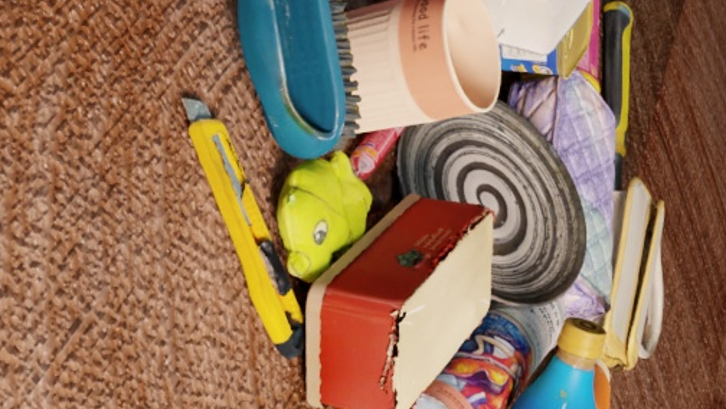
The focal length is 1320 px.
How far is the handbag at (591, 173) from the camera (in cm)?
112.6
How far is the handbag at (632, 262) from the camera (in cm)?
124.2
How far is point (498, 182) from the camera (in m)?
0.978
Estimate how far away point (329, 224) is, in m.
0.793
